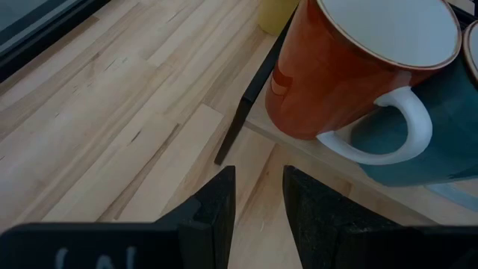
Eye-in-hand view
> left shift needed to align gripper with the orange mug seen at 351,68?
no
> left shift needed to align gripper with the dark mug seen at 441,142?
no
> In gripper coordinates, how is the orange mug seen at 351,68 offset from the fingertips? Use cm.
right 4.8 cm, then up 4.6 cm, then forward 3.5 cm
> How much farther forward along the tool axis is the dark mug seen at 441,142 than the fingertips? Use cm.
about 3.5 cm
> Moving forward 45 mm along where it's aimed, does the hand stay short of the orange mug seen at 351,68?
no
